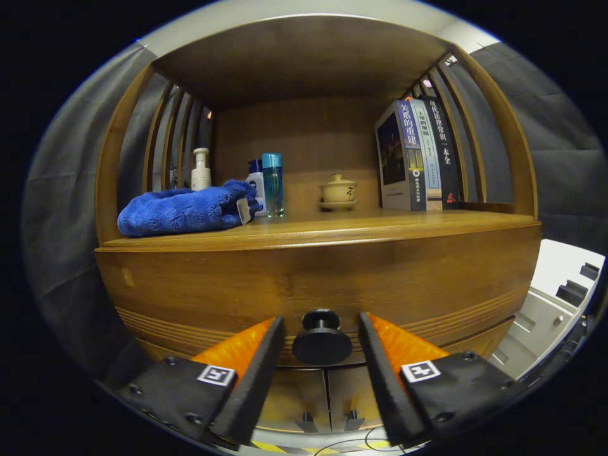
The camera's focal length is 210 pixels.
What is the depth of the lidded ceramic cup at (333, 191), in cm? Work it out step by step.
Actual size ≈ 7.0 cm
Opposite edges: (321, 192), (355, 191)
Size in pixels = √((355 − 321)² + (192 − 191)²) = 34 px
Distance from the camera = focal length × actual size / size in pixels = 210 × 7.0 / 34 = 43.2 cm
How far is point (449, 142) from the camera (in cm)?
28.8
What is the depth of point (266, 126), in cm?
46.6
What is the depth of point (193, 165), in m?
0.371
